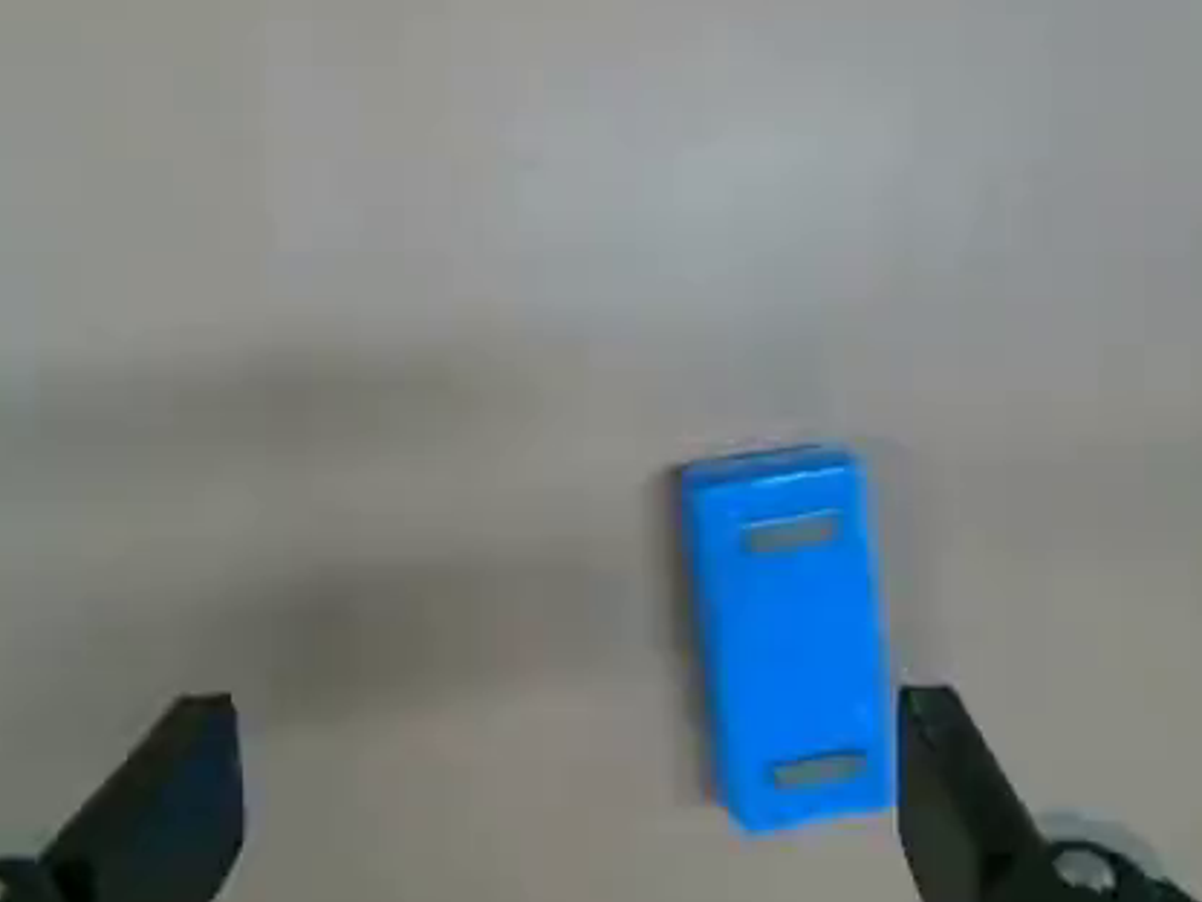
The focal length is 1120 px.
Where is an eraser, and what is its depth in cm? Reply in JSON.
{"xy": [787, 631], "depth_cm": 33.9}
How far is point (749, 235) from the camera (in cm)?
36.7
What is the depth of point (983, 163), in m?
0.375
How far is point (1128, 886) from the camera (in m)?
0.093
